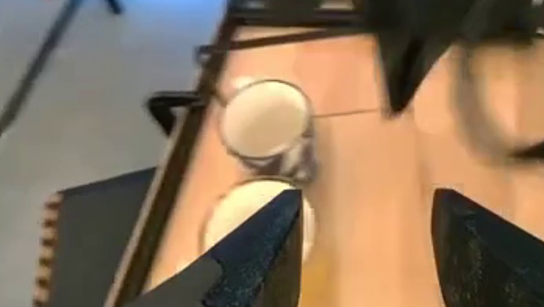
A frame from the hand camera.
### What distance separates point 44,35 from the camera in centimeters? Round it.
Approximately 217 centimetres

### Would you say point 460,149 sits under 20 centimetres away from the camera? Return a boolean.
False

### What's the depth to point 419,13 in centimeters? Round it.
Approximately 25 centimetres

### is point 377,293 behind point 277,75 depth-wise
Return a boolean.
False

### Point 476,248 — depth in centimeters? Round it.
Approximately 8 centimetres

### From where this photo was taken, how far away is point 107,295 in centimeters? Round it.
Approximately 149 centimetres

### Q: distance between point 107,295 and point 460,149 in centimeters? Round it.
Approximately 121 centimetres

### Not the pixel distance, the real one: how far is point 419,13 from point 277,75 in centimeters? Round it.
Approximately 44 centimetres

